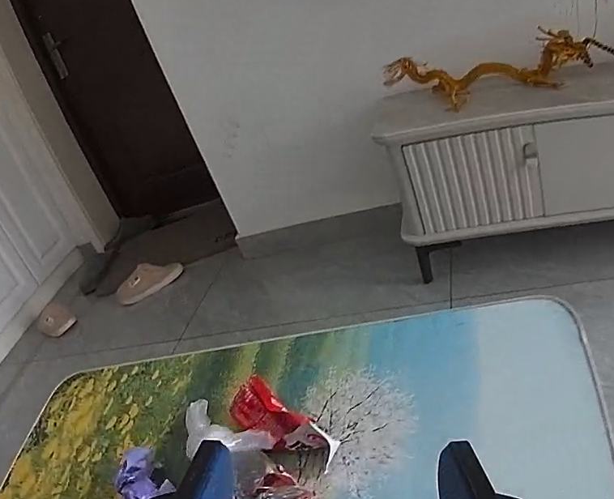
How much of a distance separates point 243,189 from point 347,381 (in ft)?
4.081

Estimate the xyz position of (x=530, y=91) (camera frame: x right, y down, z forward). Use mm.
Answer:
(498, -375, 1018)

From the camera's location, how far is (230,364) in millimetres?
467

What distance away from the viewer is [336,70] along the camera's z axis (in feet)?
4.151

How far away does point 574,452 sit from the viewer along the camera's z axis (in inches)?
10.27

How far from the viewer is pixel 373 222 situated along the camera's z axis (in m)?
1.513

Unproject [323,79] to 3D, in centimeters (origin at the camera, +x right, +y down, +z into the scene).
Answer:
(4.0, -46.0, 129.1)

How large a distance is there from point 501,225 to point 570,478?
922 millimetres

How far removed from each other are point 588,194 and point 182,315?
1.220 meters

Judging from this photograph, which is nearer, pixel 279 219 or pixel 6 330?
pixel 279 219

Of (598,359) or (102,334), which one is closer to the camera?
(598,359)

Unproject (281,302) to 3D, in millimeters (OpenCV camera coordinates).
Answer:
(-72, 149, 1405)

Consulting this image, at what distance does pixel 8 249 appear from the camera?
195.9 centimetres

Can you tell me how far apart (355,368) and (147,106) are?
6.646 ft

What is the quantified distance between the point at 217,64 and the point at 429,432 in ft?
4.151

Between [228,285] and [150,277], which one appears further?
[150,277]

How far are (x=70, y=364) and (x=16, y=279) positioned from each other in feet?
2.280

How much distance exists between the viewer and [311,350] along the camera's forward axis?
0.439 m

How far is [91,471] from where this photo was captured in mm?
406

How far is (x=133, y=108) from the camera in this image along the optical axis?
2.144 metres

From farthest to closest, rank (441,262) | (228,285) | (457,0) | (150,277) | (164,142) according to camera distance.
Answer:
(164,142)
(150,277)
(228,285)
(441,262)
(457,0)

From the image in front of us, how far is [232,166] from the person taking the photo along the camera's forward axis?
1.536 m

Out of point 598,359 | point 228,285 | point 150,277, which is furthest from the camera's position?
point 150,277
